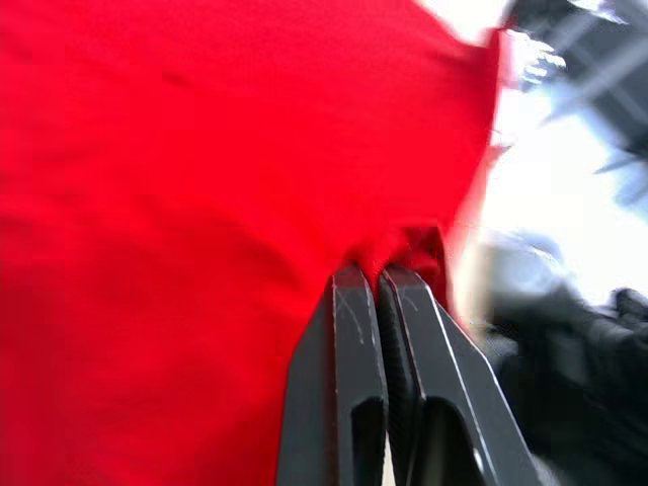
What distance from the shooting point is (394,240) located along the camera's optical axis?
0.09 meters

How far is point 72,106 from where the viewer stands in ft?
0.59

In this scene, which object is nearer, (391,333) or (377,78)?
(391,333)

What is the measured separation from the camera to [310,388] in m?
0.06

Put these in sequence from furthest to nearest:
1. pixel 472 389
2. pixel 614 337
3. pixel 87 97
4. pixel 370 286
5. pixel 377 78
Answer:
pixel 614 337 → pixel 377 78 → pixel 87 97 → pixel 370 286 → pixel 472 389

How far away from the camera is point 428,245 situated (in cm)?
9.8

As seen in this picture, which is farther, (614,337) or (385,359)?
(614,337)

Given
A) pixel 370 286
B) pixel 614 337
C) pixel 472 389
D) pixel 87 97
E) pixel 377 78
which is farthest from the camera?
pixel 614 337

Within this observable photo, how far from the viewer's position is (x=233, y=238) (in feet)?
0.56

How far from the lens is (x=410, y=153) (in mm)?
230

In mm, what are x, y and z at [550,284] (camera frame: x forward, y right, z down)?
(431, 246, 46)

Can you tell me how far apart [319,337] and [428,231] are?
0.148 ft

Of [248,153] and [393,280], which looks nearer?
[393,280]

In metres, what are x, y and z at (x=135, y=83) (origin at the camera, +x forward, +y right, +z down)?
(0.197, -0.095, -0.079)

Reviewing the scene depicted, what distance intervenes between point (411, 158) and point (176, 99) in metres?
0.13

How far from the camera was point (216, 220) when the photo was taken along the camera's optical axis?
17.4cm

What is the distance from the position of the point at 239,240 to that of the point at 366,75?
0.15 m

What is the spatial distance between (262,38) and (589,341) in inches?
15.45

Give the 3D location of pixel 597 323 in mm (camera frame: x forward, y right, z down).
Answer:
(387, 269, 80)

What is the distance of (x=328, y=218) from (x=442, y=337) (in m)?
0.13

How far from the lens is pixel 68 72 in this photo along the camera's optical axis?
0.19m

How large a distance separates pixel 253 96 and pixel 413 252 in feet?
0.54

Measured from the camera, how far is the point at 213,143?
0.20 metres
